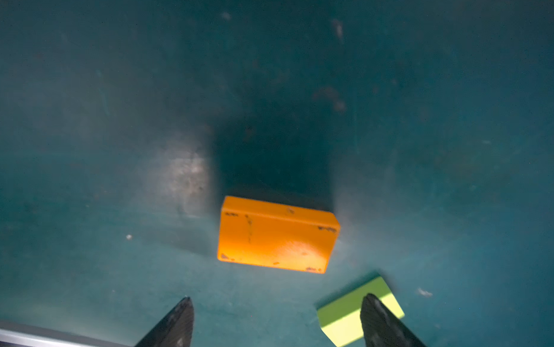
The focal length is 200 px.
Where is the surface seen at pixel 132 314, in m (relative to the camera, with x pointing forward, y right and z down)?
(0.128, -0.098, 0.089)

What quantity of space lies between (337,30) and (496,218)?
0.14 m

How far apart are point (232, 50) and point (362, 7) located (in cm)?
5.2

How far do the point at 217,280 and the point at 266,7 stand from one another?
13.2 cm

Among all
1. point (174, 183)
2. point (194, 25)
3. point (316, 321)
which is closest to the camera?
point (194, 25)

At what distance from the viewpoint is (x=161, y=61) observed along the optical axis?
0.08 m

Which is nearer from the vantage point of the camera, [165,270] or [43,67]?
[43,67]

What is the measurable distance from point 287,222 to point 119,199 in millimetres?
85

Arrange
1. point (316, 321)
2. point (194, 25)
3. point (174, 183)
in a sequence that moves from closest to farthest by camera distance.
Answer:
1. point (194, 25)
2. point (174, 183)
3. point (316, 321)

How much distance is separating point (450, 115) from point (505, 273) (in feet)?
0.41

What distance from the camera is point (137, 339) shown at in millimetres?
137

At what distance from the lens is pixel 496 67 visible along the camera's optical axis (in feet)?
0.30

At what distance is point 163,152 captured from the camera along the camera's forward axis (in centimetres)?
9.4

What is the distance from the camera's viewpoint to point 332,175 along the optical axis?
103 millimetres

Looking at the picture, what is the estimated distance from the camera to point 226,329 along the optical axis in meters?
0.14

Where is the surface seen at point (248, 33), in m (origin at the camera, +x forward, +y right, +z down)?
(0.081, -0.011, -0.050)

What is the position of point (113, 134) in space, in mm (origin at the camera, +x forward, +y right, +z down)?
(90, -72, -16)

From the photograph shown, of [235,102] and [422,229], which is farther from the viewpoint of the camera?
[422,229]

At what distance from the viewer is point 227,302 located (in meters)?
0.13

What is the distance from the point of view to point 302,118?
9.3 cm

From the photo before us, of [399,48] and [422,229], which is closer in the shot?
[399,48]

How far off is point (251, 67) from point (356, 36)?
1.69 inches

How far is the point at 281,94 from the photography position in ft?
0.29
